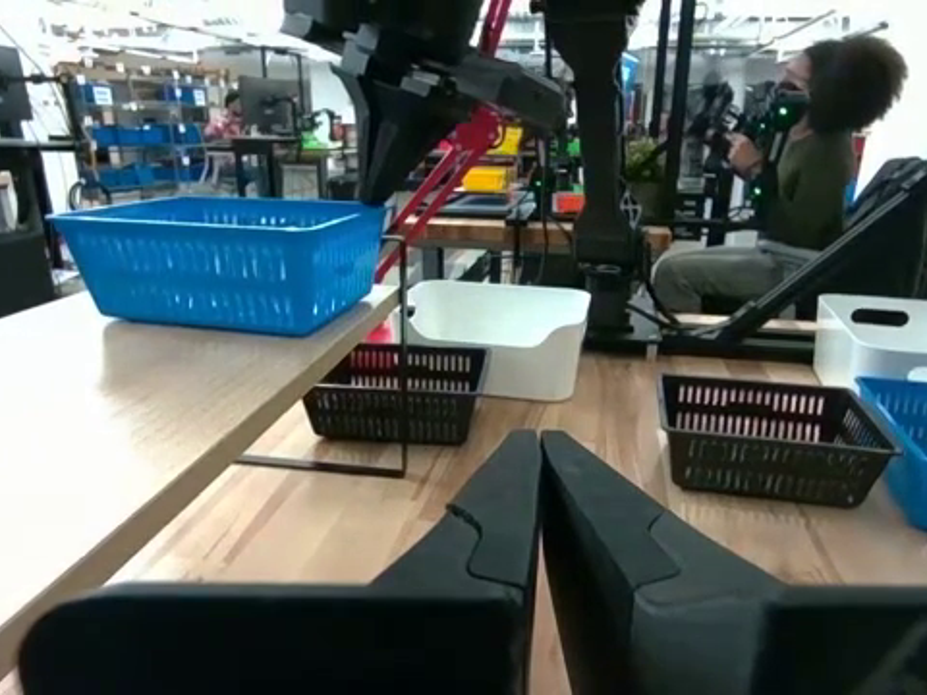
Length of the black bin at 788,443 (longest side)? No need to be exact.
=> About 15 cm, I think.
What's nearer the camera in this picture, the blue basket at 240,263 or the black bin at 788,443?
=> Pretty sure it's the blue basket.
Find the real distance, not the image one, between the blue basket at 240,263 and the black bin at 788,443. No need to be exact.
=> That's roughly 37 cm.
